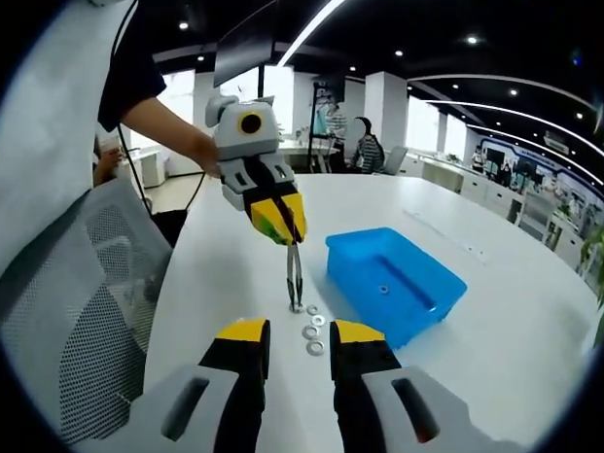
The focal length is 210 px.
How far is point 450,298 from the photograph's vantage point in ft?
0.549

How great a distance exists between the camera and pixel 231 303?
224 millimetres

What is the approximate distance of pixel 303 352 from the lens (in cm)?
17.3

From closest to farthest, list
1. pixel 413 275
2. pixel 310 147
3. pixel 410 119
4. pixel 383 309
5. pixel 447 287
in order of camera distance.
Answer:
pixel 383 309
pixel 447 287
pixel 413 275
pixel 310 147
pixel 410 119

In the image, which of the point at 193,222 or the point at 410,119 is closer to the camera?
the point at 193,222

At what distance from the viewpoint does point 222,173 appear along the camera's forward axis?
0.208 meters

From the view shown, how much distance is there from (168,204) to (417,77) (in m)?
5.364

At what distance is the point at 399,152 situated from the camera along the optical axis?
207.4cm

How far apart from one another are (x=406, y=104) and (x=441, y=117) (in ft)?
6.635

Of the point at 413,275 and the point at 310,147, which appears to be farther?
the point at 310,147

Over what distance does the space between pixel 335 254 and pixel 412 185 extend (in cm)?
85.0

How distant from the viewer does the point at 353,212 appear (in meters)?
0.506

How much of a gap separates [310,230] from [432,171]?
3.144 meters

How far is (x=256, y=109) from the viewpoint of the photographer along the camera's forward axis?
0.191 meters

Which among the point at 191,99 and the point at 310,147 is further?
the point at 191,99

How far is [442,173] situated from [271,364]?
3429mm

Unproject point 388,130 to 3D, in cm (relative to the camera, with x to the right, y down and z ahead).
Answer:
(184.3, -205.1, 377.1)

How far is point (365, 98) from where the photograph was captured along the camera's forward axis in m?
4.203

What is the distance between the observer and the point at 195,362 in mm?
145

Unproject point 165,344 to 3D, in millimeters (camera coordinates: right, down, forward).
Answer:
(-143, 123, 154)

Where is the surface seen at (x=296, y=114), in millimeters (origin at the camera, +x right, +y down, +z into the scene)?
(-130, -2501, 4091)

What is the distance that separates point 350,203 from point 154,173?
13.562 ft

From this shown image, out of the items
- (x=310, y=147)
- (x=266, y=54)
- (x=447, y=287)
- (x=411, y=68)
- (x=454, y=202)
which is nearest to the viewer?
(x=447, y=287)
